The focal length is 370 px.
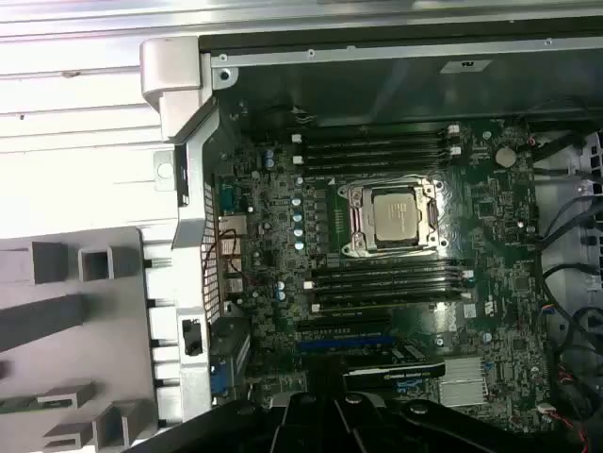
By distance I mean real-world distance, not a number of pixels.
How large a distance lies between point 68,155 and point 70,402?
237 mm

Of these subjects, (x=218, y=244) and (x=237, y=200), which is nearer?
(x=218, y=244)

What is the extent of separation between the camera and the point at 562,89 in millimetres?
298

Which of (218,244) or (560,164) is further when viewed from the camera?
(560,164)

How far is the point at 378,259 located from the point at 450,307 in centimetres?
8.5

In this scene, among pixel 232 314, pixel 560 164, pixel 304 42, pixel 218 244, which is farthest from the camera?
pixel 560 164

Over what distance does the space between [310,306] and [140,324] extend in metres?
0.167

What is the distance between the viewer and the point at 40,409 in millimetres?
336

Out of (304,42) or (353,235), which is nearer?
(304,42)

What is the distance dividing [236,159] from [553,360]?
36.3 centimetres

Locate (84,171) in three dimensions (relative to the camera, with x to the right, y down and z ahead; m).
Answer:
(-0.219, -0.060, 0.373)

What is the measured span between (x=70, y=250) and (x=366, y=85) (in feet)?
1.038

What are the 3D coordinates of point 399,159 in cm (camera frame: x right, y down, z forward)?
(9.5, -7.0, 36.0)

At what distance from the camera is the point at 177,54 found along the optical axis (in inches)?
8.20

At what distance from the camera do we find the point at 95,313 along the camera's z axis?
0.361 meters

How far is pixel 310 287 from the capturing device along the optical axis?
33.8cm

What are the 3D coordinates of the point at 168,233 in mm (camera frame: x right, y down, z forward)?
(-133, 2, 372)

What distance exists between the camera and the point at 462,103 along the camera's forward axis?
0.323 metres

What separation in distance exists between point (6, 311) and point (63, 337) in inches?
4.20

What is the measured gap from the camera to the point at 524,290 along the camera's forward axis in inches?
14.19

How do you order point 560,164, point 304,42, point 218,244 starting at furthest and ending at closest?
point 560,164, point 218,244, point 304,42

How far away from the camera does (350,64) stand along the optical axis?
8.66 inches

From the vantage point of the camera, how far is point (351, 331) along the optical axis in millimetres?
353
